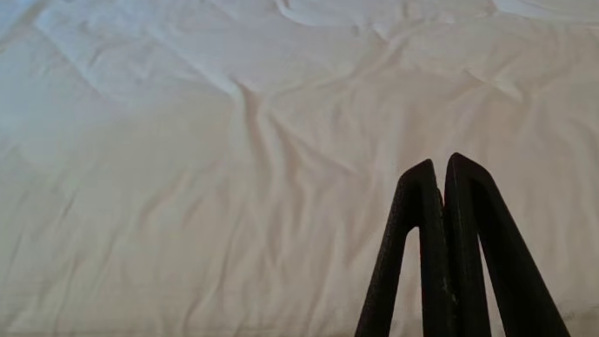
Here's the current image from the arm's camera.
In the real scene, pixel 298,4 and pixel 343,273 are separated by 0.479 m, point to point.
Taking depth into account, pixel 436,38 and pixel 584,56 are 0.181 m apart.
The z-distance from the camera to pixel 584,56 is 0.635 m.
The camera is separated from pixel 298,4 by 0.814 m.
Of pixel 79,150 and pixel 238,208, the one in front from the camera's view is pixel 238,208.
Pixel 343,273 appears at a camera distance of 0.454 m.
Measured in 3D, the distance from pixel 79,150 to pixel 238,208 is 0.196 m.
